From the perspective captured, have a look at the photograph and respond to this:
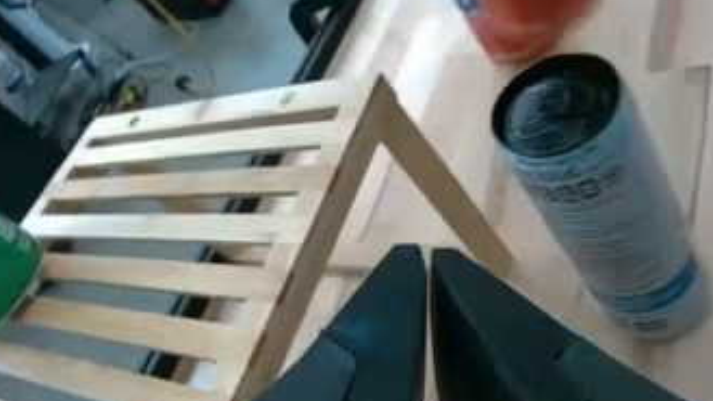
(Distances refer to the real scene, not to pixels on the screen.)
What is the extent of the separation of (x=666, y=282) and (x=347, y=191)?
0.152 m

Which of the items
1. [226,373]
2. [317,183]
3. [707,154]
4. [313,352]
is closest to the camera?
[313,352]

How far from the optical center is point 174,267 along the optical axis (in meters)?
0.330

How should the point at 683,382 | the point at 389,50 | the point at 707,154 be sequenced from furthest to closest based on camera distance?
1. the point at 389,50
2. the point at 707,154
3. the point at 683,382

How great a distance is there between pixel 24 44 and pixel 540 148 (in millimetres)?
3611

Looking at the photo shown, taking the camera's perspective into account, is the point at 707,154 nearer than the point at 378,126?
No

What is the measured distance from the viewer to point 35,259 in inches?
15.24

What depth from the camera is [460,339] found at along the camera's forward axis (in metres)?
0.083

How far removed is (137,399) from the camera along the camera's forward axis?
0.948 ft

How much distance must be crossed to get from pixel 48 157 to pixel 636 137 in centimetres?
274.8

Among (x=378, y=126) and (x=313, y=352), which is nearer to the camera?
(x=313, y=352)

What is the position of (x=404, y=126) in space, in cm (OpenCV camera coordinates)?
(2.4, -3.7, 35.3)

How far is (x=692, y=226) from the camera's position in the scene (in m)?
0.388

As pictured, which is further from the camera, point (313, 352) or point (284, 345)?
point (284, 345)

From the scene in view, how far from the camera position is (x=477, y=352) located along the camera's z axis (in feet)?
0.247

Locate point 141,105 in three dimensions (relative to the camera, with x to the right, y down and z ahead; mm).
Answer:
(-907, -405, 2958)

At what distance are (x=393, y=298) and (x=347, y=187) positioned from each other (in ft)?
0.756

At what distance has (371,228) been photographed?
1.728 feet

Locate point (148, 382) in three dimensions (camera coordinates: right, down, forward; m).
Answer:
(-0.085, 0.074, 0.291)

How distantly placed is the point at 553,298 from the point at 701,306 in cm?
8.5

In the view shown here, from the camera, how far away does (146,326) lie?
315 millimetres

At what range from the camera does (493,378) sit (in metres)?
0.071

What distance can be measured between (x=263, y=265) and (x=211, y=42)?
2.822 metres
